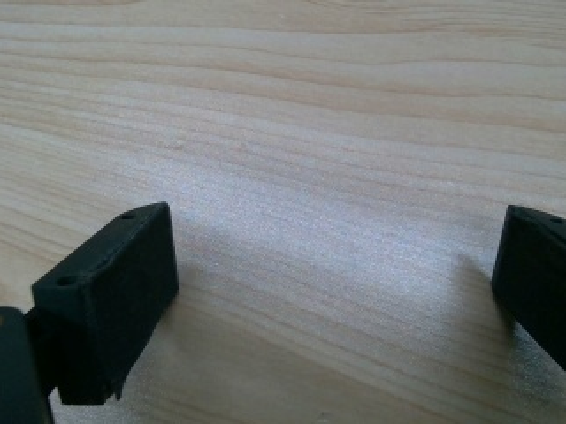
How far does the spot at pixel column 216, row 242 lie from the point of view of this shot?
10.6 centimeters
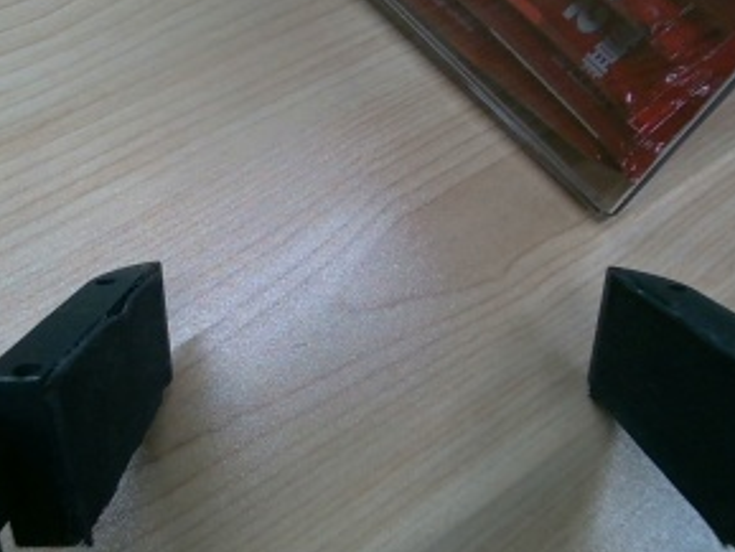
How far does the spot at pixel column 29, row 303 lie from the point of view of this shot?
10.3 centimeters
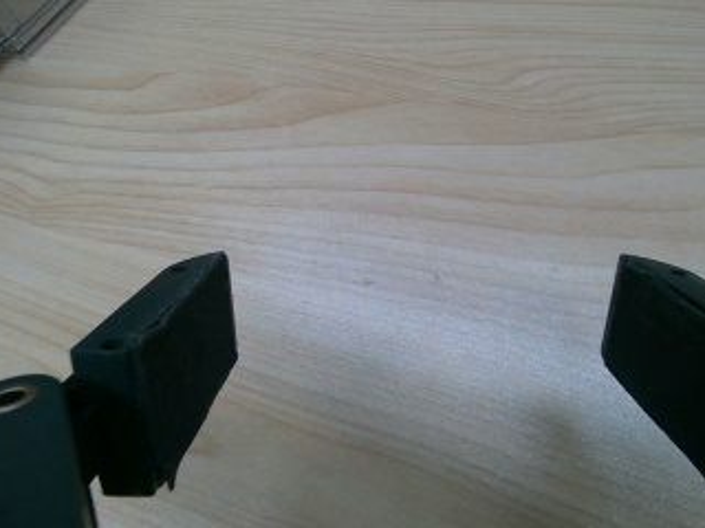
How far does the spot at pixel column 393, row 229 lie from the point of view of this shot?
14.9 centimeters
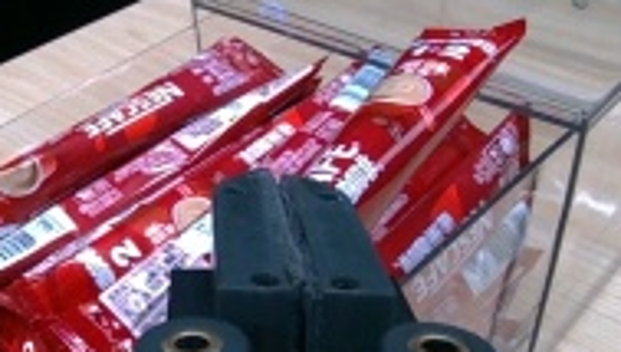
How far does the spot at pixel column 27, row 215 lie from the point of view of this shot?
20.0 centimeters
